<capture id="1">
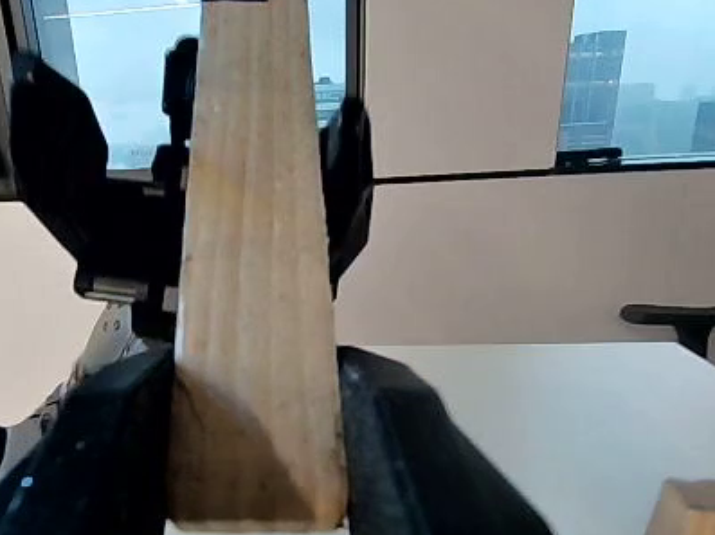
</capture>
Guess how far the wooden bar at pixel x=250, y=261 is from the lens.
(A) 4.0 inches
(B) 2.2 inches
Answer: A
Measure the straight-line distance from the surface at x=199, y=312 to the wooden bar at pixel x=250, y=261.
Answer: 0.6 inches.
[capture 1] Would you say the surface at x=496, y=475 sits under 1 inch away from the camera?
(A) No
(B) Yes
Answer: A
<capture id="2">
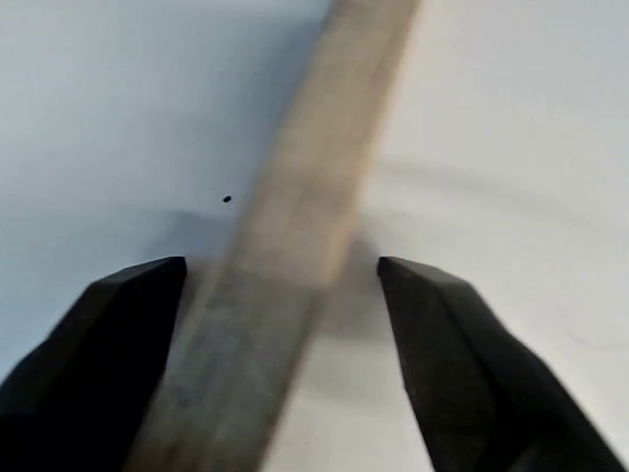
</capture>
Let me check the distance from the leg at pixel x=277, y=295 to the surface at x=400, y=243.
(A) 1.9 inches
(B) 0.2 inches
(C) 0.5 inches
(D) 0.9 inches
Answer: A
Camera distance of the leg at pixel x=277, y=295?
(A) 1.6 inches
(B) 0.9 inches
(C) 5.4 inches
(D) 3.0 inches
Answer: D
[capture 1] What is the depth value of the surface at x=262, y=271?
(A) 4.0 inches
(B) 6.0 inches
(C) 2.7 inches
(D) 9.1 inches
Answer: A
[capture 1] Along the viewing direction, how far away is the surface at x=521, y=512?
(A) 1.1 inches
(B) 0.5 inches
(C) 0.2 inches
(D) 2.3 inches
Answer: D
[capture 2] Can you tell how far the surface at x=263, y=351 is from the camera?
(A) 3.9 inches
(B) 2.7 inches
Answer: B
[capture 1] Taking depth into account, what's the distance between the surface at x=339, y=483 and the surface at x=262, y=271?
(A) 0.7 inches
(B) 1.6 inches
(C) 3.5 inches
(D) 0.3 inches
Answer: B
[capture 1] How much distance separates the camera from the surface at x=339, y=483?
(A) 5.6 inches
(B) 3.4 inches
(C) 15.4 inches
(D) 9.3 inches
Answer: B
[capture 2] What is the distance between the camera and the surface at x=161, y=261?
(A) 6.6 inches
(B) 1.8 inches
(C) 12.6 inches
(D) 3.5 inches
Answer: D
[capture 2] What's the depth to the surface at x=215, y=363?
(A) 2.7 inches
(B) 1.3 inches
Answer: A
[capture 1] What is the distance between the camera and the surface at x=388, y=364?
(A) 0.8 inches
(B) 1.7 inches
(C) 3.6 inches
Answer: C
